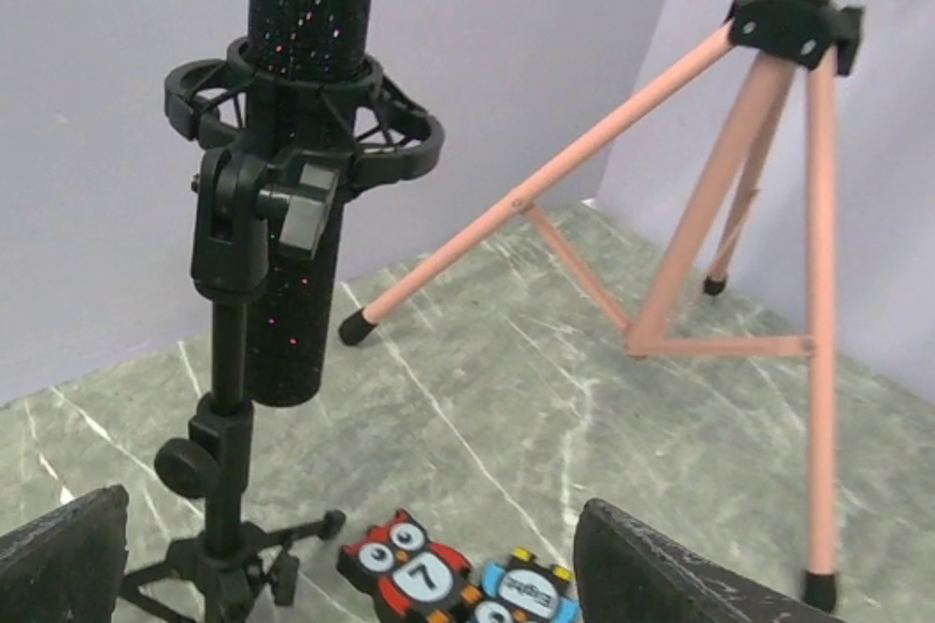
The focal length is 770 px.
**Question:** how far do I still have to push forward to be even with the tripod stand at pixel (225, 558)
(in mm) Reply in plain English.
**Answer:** The gripper's remaining advance to be level with the tripod stand at pixel (225, 558) is 69 mm.

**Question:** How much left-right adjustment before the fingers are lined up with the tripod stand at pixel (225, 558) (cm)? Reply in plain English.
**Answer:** The off-center distance of the tripod stand at pixel (225, 558) from the gripper centerline is 5.6 cm left.

